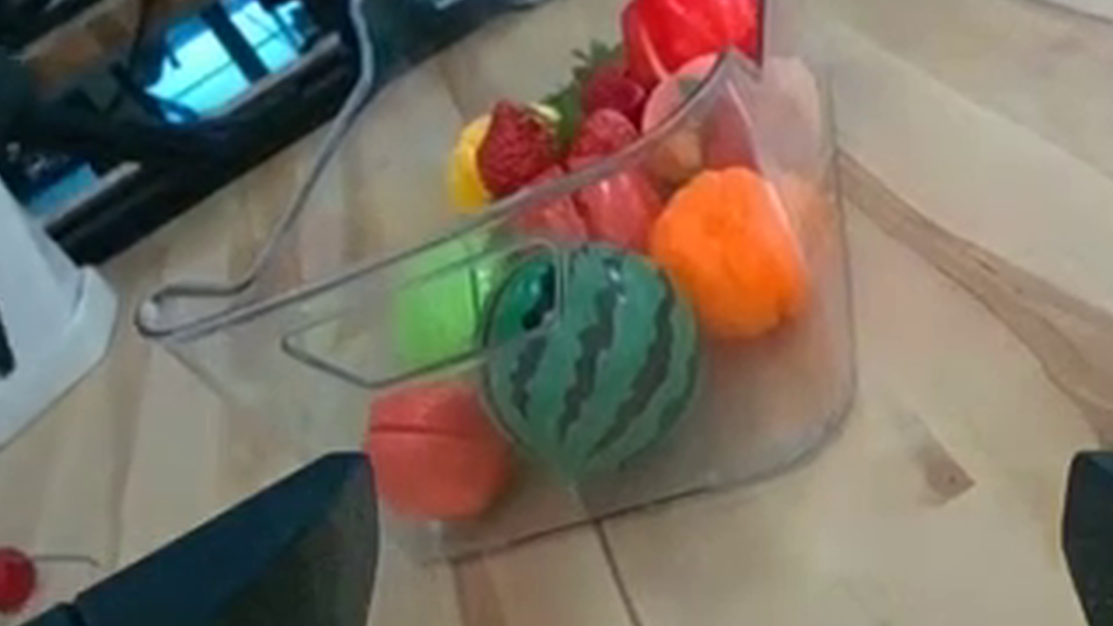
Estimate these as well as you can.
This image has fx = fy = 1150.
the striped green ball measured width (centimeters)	5.7
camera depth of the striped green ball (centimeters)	28.7
